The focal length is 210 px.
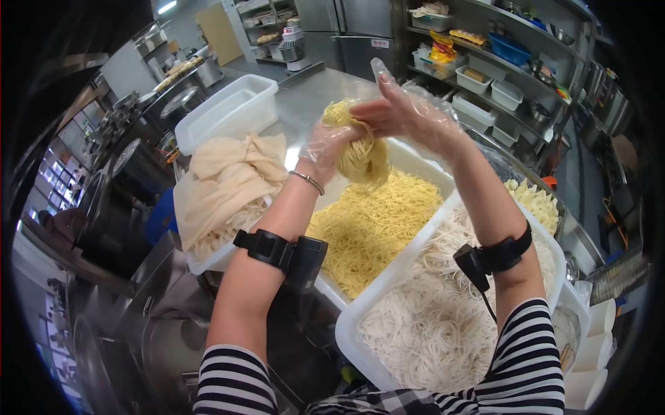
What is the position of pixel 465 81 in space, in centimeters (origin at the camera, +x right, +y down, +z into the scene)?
(104.8, -99.9, 120.7)

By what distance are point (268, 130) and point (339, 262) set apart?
2.532 ft

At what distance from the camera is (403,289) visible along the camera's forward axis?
442 millimetres

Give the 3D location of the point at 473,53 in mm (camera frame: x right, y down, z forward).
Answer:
(1182, -1296, 1127)

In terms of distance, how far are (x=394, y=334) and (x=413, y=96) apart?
43.8cm

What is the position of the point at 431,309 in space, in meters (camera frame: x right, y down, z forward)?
(0.218, 0.223, 0.394)

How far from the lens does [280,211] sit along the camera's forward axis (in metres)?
0.262

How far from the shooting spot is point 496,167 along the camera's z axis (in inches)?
26.27

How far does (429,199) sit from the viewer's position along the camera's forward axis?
538 mm

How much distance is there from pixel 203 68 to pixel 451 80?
16.117ft

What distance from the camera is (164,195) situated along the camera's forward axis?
1.684 m

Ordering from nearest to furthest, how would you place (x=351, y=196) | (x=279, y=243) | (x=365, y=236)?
(x=279, y=243)
(x=365, y=236)
(x=351, y=196)

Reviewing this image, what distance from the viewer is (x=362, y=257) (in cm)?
51.7

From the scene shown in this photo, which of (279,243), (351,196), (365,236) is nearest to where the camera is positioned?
(279,243)

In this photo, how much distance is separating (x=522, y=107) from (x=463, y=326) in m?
1.922

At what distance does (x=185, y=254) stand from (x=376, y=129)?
0.614m

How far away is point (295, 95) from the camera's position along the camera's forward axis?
1.087m

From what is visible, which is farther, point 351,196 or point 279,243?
point 351,196

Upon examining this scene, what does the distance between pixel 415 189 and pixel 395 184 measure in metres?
0.058

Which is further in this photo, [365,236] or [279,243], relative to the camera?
[365,236]

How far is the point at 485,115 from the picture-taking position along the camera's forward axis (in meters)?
1.307

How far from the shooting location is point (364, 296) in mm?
381
